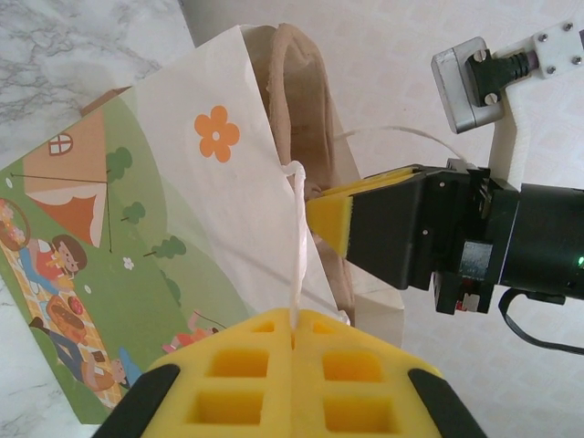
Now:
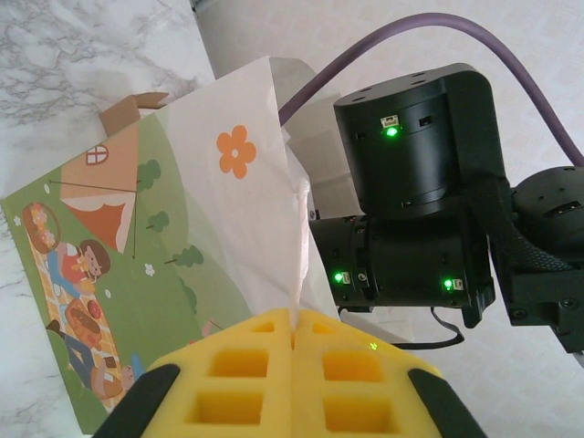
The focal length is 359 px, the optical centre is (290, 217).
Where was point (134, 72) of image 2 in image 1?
[116, 65]
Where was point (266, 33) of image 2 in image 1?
[255, 19]
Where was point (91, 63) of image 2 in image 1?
[69, 56]
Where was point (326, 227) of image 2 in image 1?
moved
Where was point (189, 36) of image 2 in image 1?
[174, 24]
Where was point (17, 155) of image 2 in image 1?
out of view
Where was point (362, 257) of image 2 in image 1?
moved
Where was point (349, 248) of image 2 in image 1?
moved
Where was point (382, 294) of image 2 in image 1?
moved
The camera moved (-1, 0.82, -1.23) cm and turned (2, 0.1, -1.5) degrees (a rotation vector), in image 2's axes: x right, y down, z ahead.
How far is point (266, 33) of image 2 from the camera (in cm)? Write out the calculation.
Same point in image 1: (255, 19)
Lens distortion: small
Without the rotation = (255, 19) rotated by (-2, -0.1, 1.5) degrees = (260, 34)
Shift in x = 260 - 266 = -6 px, too small to triangulate
Depth ≈ 64.9 cm
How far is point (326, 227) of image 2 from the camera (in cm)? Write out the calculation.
Same point in image 1: it moved, so can't triangulate
Depth ≈ 21.7 cm
